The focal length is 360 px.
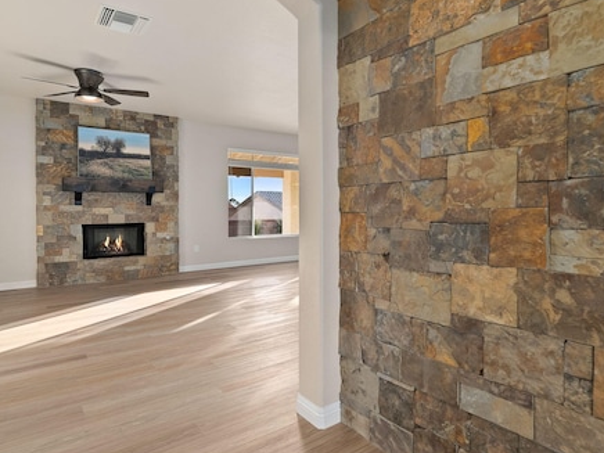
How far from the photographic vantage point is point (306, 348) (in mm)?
1931

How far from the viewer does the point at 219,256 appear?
21.5 feet

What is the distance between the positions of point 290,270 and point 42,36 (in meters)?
4.68

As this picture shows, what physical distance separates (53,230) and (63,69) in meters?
2.38

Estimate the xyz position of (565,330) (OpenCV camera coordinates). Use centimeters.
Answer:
(78, 31, 115)

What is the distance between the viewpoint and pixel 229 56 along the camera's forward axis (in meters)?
3.56

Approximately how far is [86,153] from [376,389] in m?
5.20

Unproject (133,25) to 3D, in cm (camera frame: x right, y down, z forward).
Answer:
(-141, -168, 283)

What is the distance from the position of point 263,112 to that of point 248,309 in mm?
3251

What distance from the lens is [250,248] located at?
6962 mm

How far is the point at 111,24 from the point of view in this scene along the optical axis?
2777 millimetres

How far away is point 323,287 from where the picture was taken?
1.85 m

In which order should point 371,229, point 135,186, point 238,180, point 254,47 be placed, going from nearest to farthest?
point 371,229 < point 254,47 < point 135,186 < point 238,180

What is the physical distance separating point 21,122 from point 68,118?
1.89ft

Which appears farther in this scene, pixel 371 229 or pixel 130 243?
pixel 130 243

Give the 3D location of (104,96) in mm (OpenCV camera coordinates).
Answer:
(-2267, -1491, 3885)

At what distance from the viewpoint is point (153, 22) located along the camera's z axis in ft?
9.22

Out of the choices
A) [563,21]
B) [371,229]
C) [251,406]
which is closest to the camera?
[563,21]

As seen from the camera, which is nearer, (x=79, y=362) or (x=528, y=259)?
(x=528, y=259)

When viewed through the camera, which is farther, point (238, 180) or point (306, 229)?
point (238, 180)

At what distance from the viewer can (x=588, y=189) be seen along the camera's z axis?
3.58ft

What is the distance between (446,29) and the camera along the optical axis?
4.56 feet

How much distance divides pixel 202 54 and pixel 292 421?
3308mm
